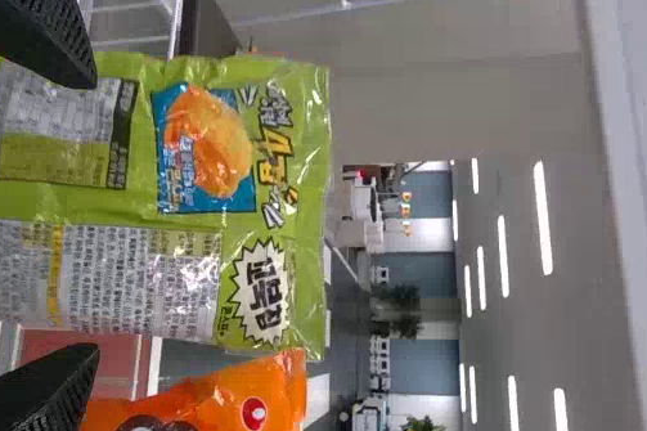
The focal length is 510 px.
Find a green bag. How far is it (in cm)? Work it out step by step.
Pixel: (152, 202)
Edges: (105, 331), (123, 53)
Span in the image = sqrt((123 - 105)^2 + (331 - 53)^2) = 279 px
True span: about 13.7 cm
Distance from the camera = focal length * true span / span in the image = 510 * 13.7 / 279 = 25.0 cm
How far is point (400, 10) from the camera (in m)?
1.536
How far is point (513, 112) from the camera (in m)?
1.752
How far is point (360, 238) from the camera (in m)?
7.643
